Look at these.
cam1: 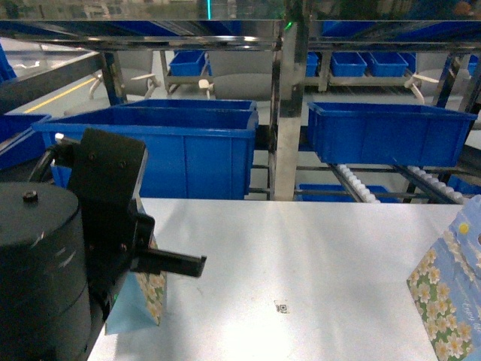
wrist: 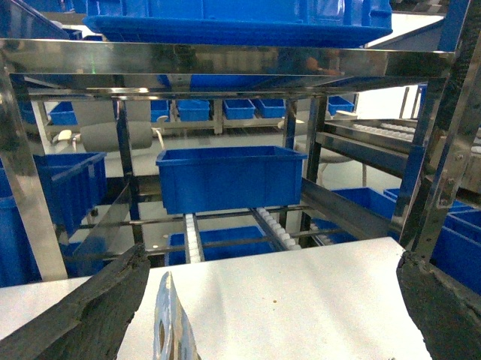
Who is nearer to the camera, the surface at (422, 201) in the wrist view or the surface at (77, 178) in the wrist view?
The surface at (422, 201) in the wrist view.
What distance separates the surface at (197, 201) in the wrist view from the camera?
91.1 cm.
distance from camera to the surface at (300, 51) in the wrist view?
40.3 cm.
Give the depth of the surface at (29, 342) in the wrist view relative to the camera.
6.0 cm.
